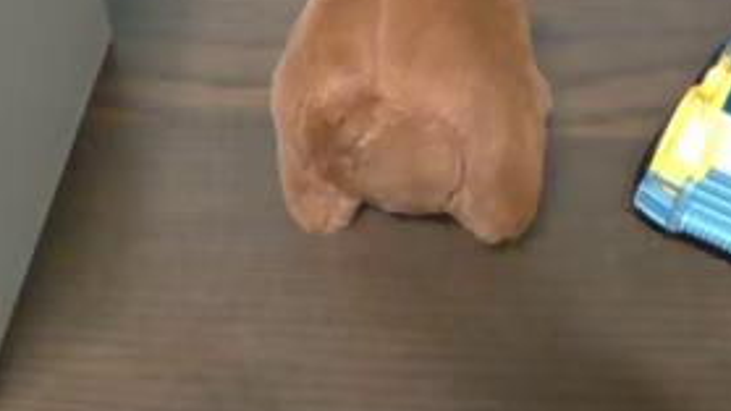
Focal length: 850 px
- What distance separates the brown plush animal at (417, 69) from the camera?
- It's roughly 235 millimeters from the lens.
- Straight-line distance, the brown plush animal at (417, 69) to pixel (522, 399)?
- It's about 98 millimeters.
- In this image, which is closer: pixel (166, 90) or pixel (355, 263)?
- Pixel (355, 263) is nearer the lens.
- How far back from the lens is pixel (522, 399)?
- Approximately 244 millimeters.
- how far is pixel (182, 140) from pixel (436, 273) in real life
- Close to 108 millimeters.
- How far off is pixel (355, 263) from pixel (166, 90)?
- My estimate is 112 millimeters.
